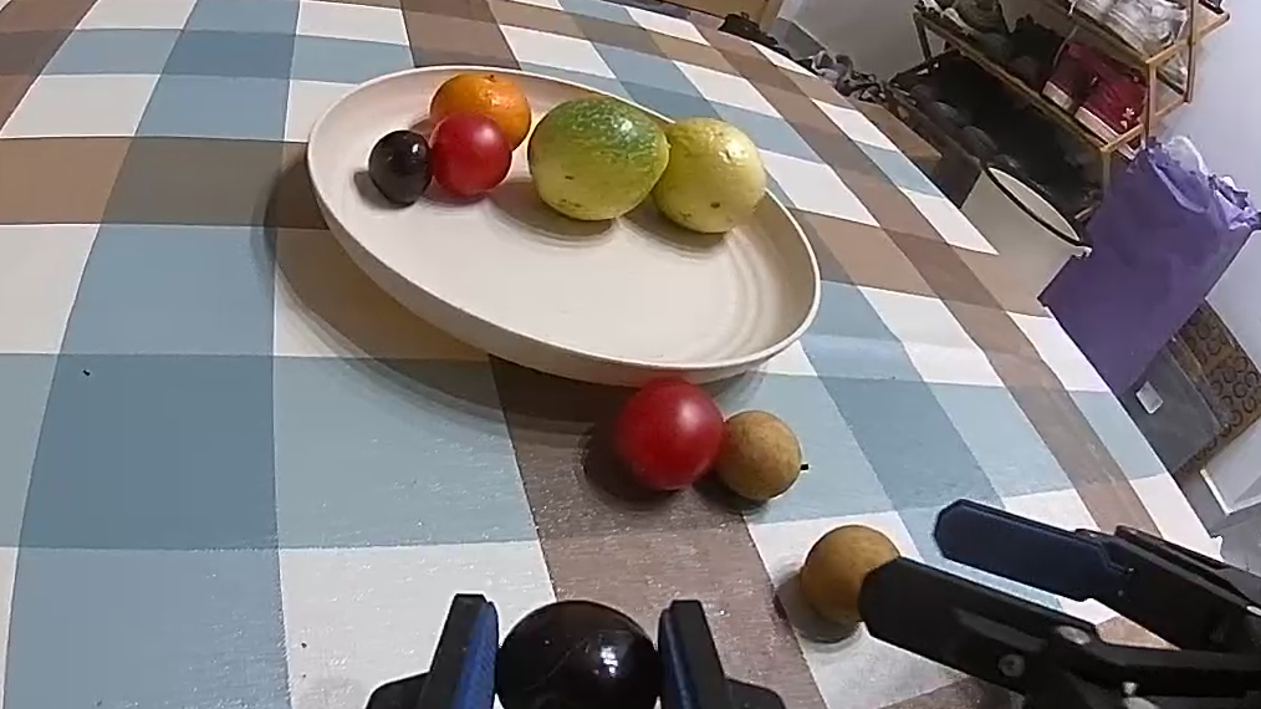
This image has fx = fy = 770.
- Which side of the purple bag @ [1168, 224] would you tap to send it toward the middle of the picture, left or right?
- right
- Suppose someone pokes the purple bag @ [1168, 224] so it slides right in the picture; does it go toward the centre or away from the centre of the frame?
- away from the centre
